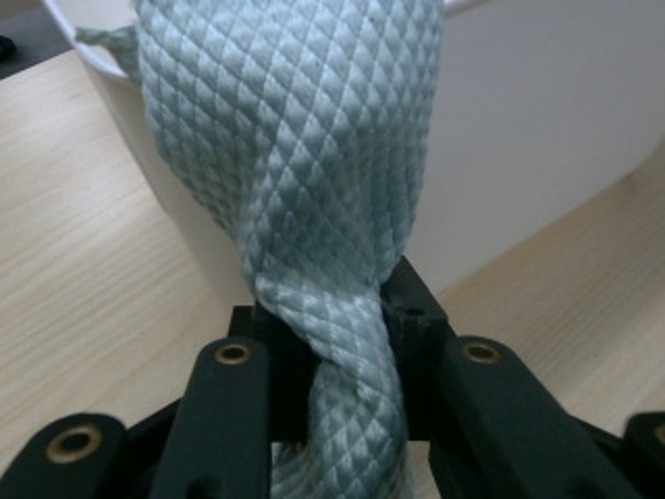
depth at point (397, 196) - 77 mm.
dist point (607, 231) to point (397, 196) - 208 mm.
sensor-to-point (281, 177) distance - 67 mm.
